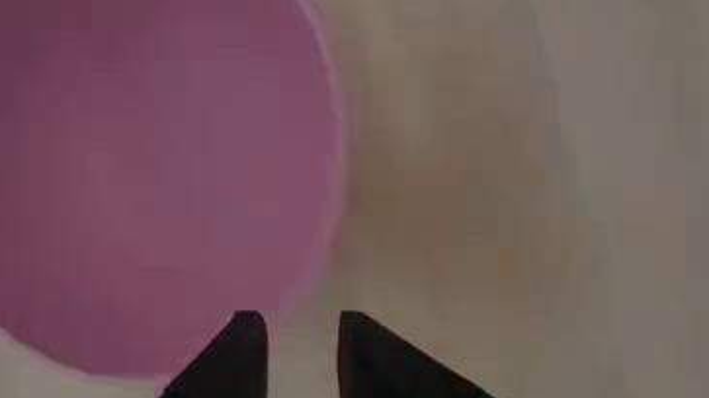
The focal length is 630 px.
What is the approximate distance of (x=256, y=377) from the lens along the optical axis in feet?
0.260

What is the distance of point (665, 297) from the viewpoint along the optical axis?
230 millimetres

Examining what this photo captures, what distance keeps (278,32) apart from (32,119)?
0.101m

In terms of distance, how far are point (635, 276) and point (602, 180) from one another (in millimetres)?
35

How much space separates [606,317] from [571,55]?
9.1cm

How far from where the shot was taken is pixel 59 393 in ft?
0.890

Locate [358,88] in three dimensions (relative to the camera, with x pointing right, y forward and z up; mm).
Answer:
(0, 243, 41)

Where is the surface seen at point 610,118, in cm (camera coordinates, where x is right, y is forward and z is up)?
(8.4, 23.0, 2.7)

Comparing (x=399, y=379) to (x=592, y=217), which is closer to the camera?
(x=399, y=379)

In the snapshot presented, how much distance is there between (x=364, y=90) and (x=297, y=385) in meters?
0.119

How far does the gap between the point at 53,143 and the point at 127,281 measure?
0.207ft

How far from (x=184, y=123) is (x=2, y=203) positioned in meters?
0.074

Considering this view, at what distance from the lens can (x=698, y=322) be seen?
22.9 centimetres

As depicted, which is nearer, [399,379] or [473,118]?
[399,379]

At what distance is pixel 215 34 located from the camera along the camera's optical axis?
8.97 inches

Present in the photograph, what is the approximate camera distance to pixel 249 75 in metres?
0.232

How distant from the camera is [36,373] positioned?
273mm

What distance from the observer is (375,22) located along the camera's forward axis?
241mm

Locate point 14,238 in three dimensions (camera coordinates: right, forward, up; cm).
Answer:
(-12.1, 20.9, -1.4)

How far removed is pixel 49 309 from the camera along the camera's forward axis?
0.655 feet
